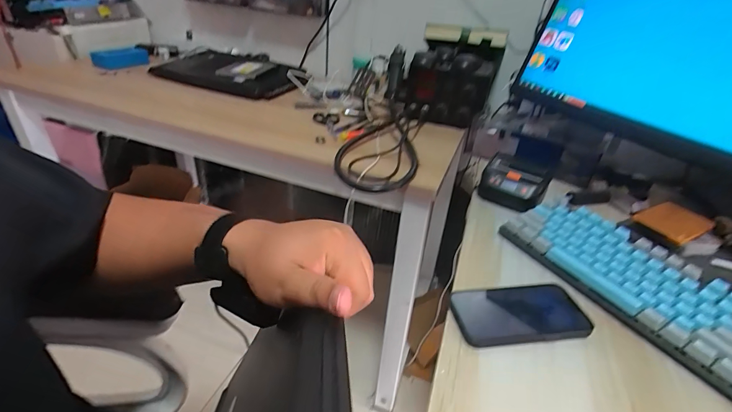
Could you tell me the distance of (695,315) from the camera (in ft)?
1.316

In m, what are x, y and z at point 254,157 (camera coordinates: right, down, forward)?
(-0.226, -0.099, 0.759)

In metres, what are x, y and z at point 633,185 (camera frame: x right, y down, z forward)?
(0.482, -0.037, 0.675)

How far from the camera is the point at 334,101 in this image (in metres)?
0.992

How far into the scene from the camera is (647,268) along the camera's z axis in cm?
45.1

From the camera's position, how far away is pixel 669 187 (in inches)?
26.43

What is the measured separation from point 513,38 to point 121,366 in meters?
1.094

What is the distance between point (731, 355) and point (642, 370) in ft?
0.258

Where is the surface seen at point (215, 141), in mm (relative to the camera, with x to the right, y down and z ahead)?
(-312, -133, 775)

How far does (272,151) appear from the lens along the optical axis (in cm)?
73.1

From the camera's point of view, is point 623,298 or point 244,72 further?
point 244,72

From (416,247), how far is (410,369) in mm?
535

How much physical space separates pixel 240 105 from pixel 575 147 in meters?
0.732

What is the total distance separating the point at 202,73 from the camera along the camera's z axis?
1041mm

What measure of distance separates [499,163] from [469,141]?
0.150m

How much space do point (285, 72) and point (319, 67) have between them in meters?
0.330

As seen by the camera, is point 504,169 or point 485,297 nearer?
point 485,297

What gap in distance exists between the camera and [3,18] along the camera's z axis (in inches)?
43.13

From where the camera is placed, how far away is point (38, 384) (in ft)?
0.865

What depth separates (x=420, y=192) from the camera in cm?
65.6

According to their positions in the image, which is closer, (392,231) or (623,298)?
(623,298)

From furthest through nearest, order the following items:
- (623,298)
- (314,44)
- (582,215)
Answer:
(314,44) → (582,215) → (623,298)

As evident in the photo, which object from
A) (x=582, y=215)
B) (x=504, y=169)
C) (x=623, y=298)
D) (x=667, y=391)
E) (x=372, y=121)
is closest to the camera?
(x=667, y=391)
